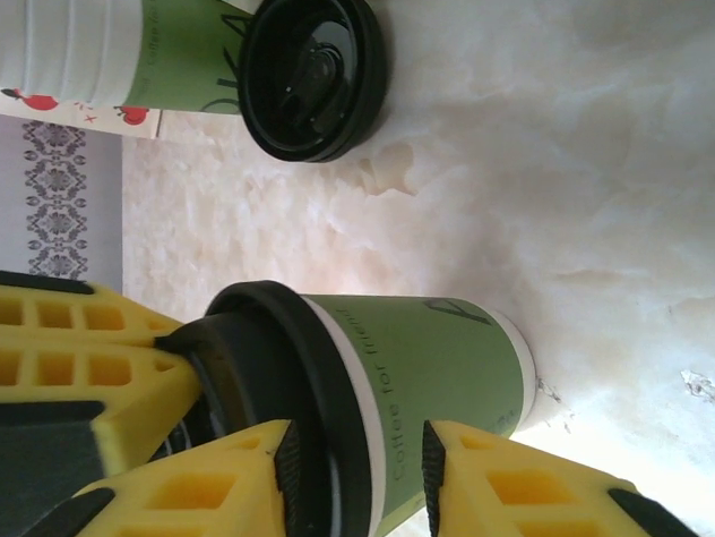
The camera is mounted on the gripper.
### Camera-to-loose lid at 315,76 range? (Unit: centimeters) Number only.
24.1

### Quick one: depth of point 278,181? (Unit: centimeters) Number only.
31.2

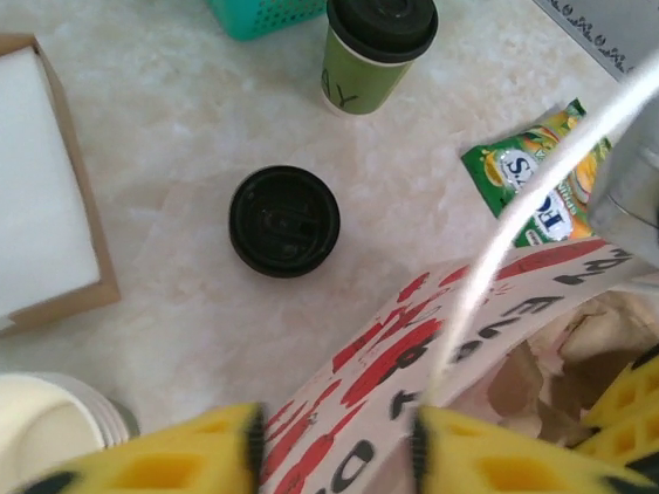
### Camera-to-black lid at 285,220 range? (Unit: centimeters) Number only.
38.4

### Quick one: depth of point 114,5? (Unit: centimeters) Number only.
44.1

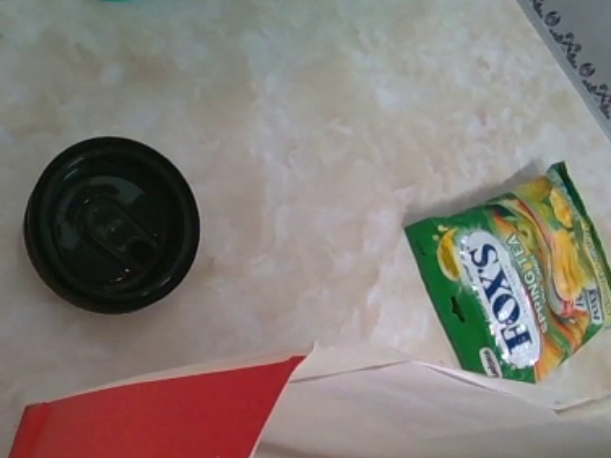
### Camera-to-green packet at 520,275 range? (Unit: centimeters) Number only.
45.9

### Quick one: depth of the cream marbled tabletop at 335,109? (Unit: centimeters) Number only.
46.1

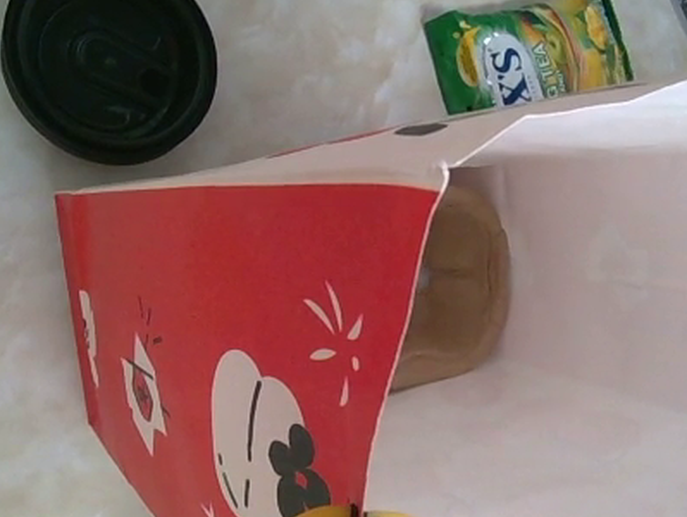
### Camera-to-green snack packet at 531,38 range? (Unit: centimeters) Number only.
43.3

### Quick one: depth of the black lid at 111,52? (Unit: centimeters) Number only.
31.3

